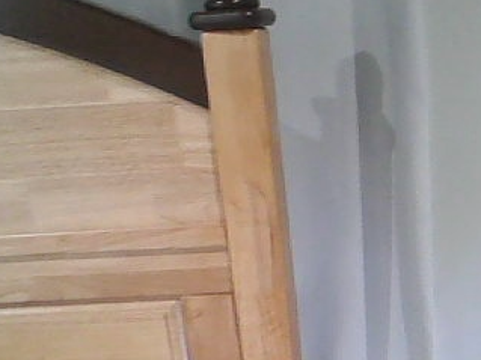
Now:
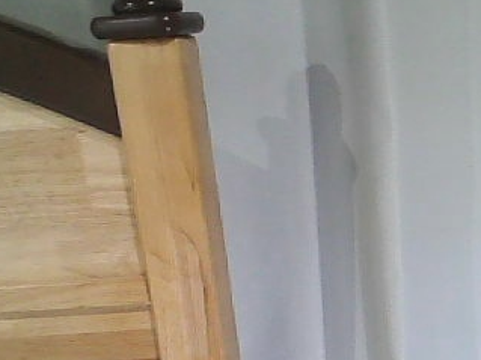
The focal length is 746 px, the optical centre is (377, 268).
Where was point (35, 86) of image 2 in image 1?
[141, 67]
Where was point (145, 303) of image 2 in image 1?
[223, 245]
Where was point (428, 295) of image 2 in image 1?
[454, 247]
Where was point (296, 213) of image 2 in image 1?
[343, 177]
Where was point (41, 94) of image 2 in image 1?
[146, 73]
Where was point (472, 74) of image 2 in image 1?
out of view
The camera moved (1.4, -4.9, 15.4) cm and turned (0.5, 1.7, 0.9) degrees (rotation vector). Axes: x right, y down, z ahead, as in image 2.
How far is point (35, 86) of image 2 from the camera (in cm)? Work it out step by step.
In image 1: (141, 67)
Lens distortion: small
Without the rotation = (141, 67) rotated by (-0.5, -1.7, -0.9) degrees = (114, 76)
Disparity in x = 114 − 35 = 79 px
Pixels from centre = 114 − 377 = -263 px
Depth = (focal length × move right − pixels from centre × move ahead) / disparity = (746 × 1.4 − (-263) × 15.4) / 79 = (1044.4 − (-4050.2)) / 79 = 5094.6 / 79 = 64.5 cm
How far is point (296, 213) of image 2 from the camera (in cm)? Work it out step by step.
In image 1: (343, 177)
Lens distortion: small
Without the rotation = (343, 177) rotated by (-0.5, -1.7, -0.9) degrees = (319, 184)
Disparity in y = 184 − 213 = -29 px
Pixels from centre = 184 − 268 = -84 px
Depth = (focal length × move down − pixels from centre × move ahead) / disparity = (746 × (-4.9) − (-84) × 15.4) / (-29) = (-3655.4 − (-1293.6)) / (-29) = -2361.8 / (-29) = 81.4 cm
